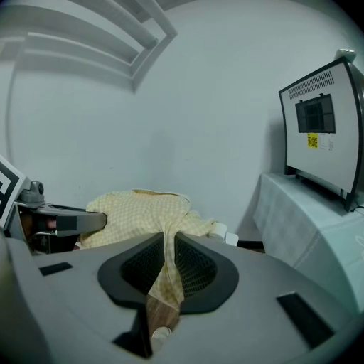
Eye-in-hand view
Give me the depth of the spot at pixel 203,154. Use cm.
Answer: 79
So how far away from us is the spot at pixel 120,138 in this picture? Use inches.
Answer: 27
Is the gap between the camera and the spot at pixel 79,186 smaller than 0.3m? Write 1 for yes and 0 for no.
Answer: 0
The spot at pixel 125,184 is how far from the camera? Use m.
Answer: 0.73
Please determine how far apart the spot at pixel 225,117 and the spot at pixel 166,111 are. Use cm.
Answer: 45
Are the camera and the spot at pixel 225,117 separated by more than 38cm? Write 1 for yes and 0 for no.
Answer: 1
